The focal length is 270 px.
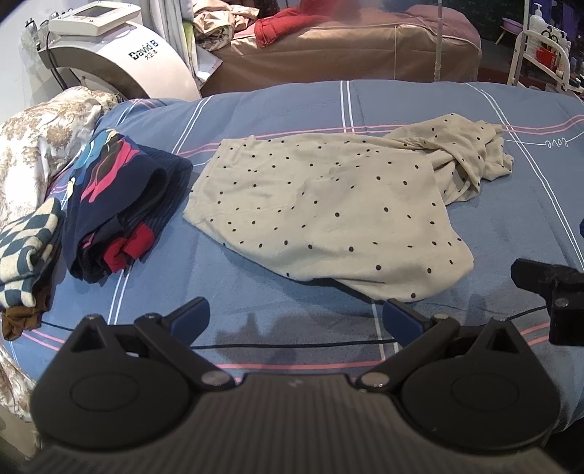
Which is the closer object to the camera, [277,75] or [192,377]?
[192,377]

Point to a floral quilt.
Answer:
(40, 131)

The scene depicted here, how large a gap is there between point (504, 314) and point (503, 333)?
23.2 cm

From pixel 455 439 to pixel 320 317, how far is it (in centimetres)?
22.9

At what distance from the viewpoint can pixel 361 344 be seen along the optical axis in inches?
9.44

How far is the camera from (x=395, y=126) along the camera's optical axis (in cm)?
42.4

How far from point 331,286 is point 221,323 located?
0.405 ft

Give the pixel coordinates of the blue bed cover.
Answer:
[277, 106]

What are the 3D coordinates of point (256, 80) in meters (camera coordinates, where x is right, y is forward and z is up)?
(-0.179, 1.080, 0.707)

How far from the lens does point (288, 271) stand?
0.885ft

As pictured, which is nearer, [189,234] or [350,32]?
[189,234]

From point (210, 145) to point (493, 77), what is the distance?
2.515 meters

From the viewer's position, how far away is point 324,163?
1.241 feet

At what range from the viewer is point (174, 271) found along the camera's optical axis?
1.060 ft

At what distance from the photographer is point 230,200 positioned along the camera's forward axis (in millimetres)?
358

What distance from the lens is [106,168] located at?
0.342 metres

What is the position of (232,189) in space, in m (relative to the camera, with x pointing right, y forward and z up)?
(-0.088, 0.370, 0.067)

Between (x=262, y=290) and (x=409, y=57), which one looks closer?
(x=262, y=290)

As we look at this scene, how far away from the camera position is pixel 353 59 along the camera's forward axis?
0.952 m
